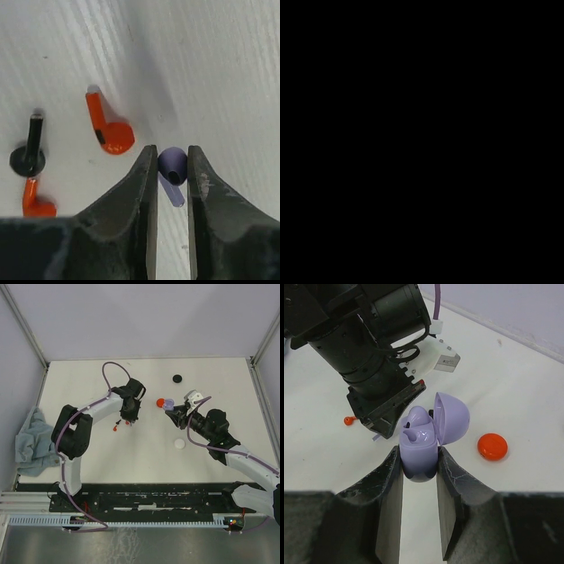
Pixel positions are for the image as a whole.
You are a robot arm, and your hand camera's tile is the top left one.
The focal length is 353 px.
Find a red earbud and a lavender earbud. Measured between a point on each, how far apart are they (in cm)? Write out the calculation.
Red earbud: pixel (110, 131), depth ~ 16.1 cm
Lavender earbud: pixel (173, 165), depth ~ 13.7 cm
Gap in the image plane ~ 3.1 cm
Depth gap = 16.1 - 13.7 = 2.4 cm
Total distance = sqrt(gap in the image plane**2 + depth gap**2) = sqrt(3.1**2 + 2.4**2) = 3.9 cm
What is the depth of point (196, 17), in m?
0.14
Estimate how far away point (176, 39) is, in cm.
14.9
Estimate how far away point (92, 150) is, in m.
0.17
